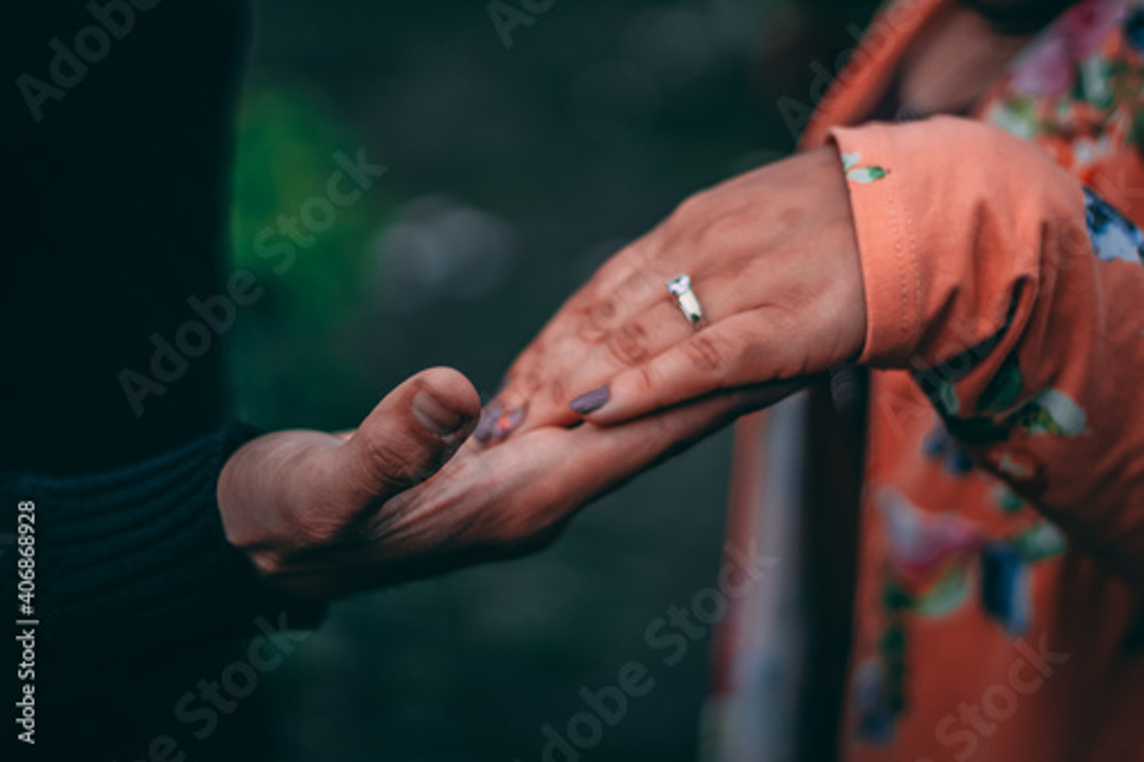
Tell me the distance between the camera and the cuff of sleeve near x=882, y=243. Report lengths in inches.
21.0 inches
